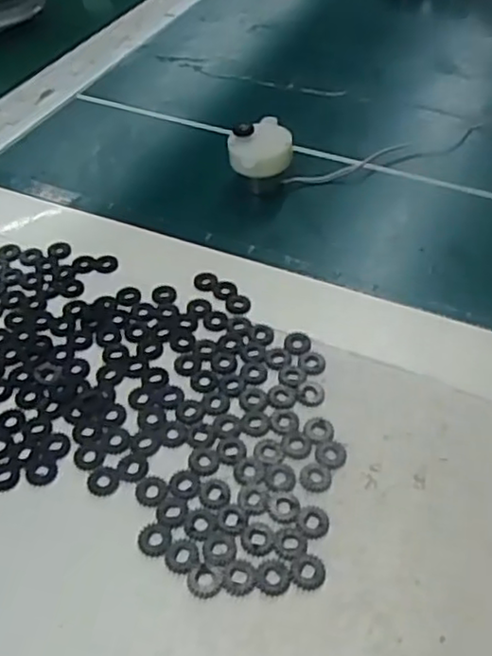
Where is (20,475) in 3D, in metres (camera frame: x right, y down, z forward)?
(-0.077, 0.050, 0.230)

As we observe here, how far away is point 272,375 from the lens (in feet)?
0.848

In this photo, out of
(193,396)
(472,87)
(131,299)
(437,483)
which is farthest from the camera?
(472,87)

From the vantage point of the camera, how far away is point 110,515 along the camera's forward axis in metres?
0.220

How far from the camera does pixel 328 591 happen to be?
0.205 metres

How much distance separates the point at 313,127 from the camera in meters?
0.381

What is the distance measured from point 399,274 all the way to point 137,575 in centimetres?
17.0

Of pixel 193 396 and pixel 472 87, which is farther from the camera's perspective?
pixel 472 87

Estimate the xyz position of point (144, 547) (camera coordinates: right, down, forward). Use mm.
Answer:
(-32, 68, 213)

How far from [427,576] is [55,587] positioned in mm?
112

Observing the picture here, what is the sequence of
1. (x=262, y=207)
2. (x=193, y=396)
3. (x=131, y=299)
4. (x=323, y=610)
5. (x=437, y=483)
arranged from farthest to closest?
(x=262, y=207) → (x=131, y=299) → (x=193, y=396) → (x=437, y=483) → (x=323, y=610)

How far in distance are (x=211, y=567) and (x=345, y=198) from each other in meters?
0.201

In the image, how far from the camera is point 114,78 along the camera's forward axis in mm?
417

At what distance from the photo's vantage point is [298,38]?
17.94 inches

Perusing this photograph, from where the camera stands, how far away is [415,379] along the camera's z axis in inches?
10.14

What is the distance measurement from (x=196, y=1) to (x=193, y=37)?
68 mm

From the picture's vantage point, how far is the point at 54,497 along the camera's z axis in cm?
22.4

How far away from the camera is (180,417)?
0.805 ft

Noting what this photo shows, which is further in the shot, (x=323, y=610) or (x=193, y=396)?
(x=193, y=396)

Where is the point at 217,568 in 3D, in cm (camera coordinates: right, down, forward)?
(-0.9, 7.3, 20.9)

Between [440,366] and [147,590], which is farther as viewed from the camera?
[440,366]

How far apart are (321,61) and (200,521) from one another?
329 millimetres

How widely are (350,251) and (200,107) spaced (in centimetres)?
14.8
